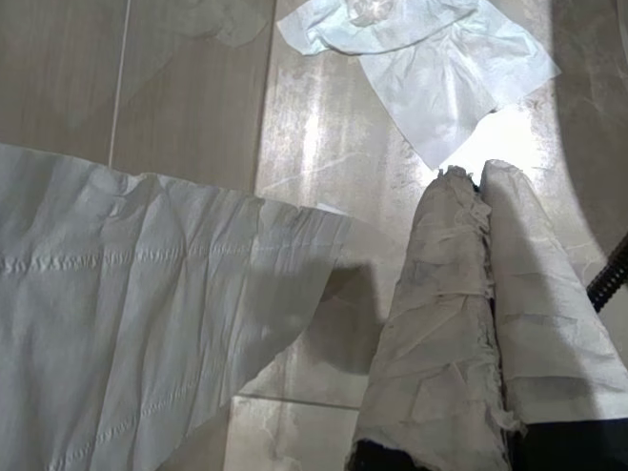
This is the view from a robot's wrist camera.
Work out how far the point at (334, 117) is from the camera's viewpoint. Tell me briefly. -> The point at (334, 117) is at a depth of 64.1 cm.
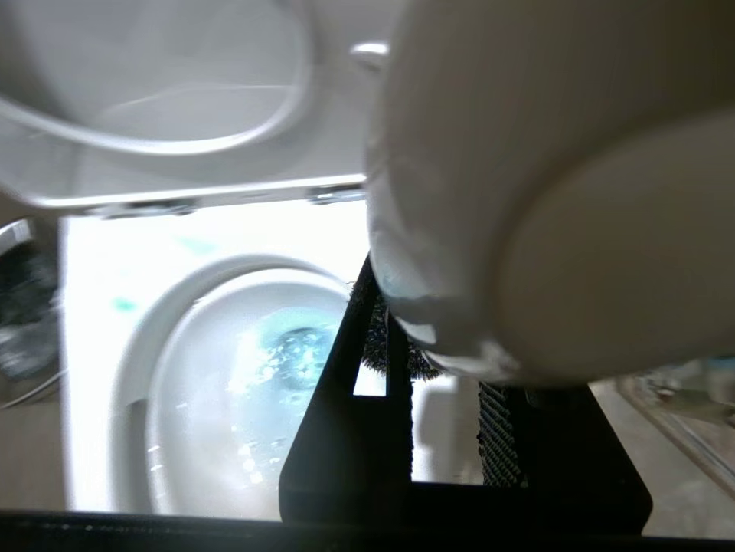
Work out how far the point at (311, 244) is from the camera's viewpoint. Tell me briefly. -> The point at (311, 244) is at a depth of 48.4 cm.
